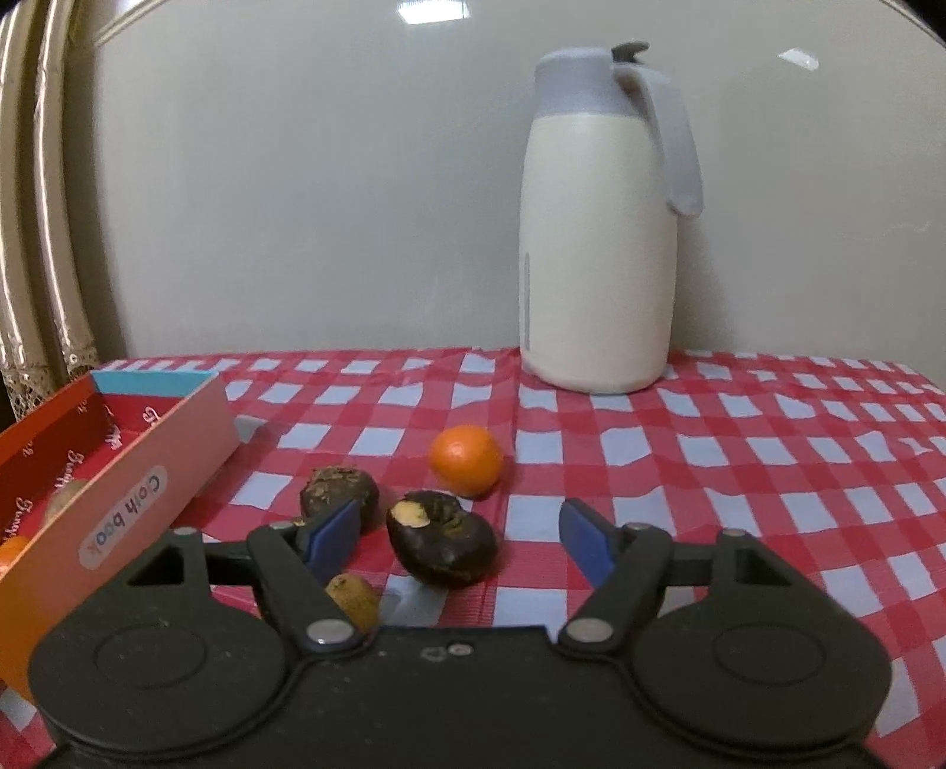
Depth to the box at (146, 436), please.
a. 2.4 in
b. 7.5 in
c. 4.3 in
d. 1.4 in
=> b
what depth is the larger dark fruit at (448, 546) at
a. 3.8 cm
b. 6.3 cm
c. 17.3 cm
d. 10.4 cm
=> c
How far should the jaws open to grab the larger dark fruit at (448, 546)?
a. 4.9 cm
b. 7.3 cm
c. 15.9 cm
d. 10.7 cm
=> a
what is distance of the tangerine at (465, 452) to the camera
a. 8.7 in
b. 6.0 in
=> a
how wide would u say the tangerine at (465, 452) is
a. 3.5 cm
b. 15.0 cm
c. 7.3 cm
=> a
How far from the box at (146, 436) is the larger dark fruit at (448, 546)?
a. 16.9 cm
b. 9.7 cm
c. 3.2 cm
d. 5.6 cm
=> a
